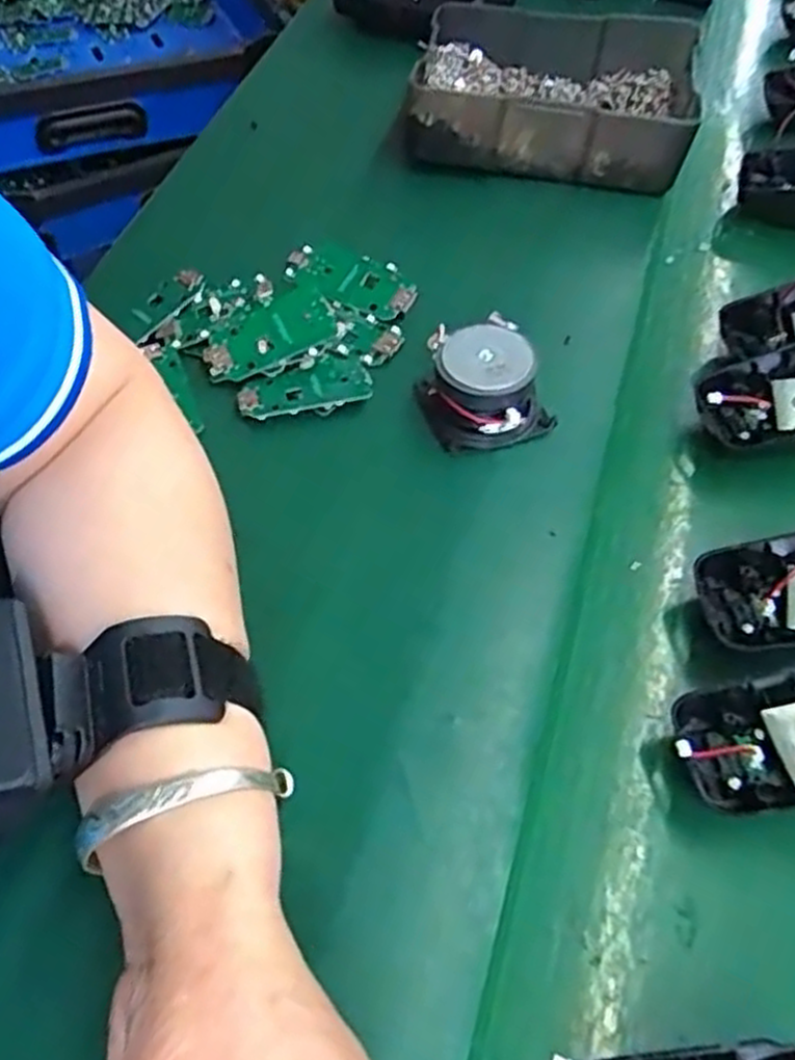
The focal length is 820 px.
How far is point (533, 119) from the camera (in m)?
0.48
